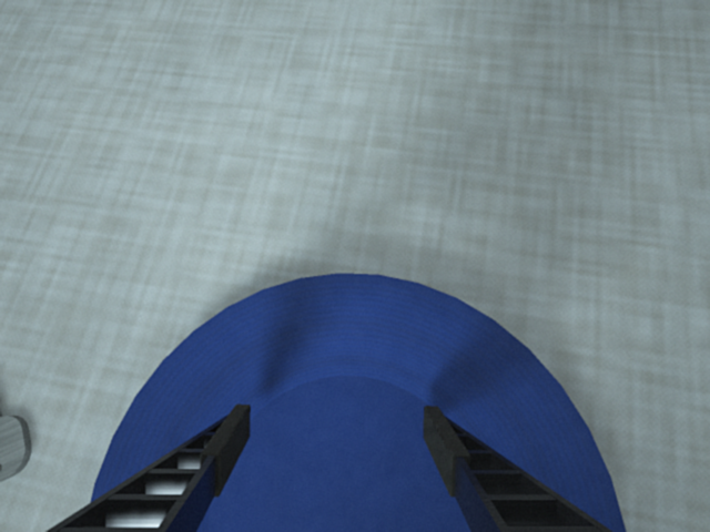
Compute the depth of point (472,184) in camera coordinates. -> It's roughly 7.5 inches from the lens.
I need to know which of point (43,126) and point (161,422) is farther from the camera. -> I think point (43,126).
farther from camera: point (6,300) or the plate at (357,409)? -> Probably point (6,300).
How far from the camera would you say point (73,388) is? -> Around 7.0 inches.
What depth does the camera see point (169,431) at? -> Close to 6.1 inches.
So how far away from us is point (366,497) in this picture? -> 5.9 inches, roughly.
